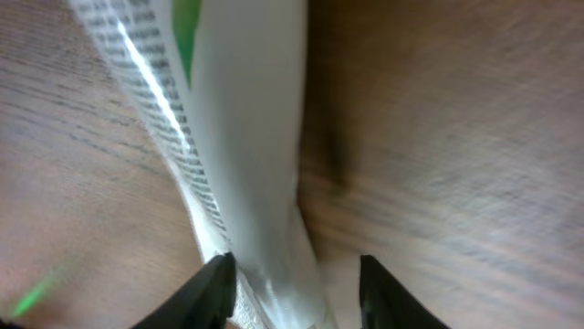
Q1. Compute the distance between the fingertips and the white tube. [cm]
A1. 5.4 cm

